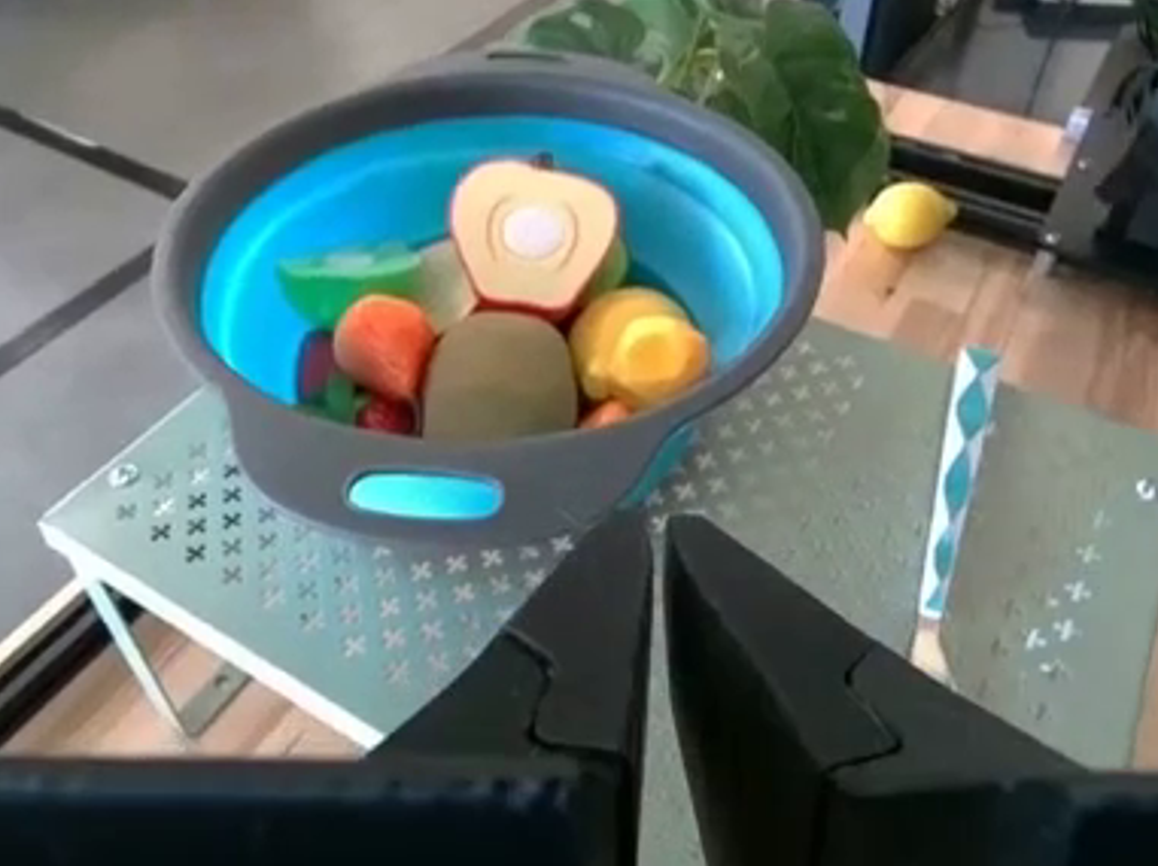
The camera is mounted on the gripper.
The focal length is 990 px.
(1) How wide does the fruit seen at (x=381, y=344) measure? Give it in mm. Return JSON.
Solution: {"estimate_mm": 30}
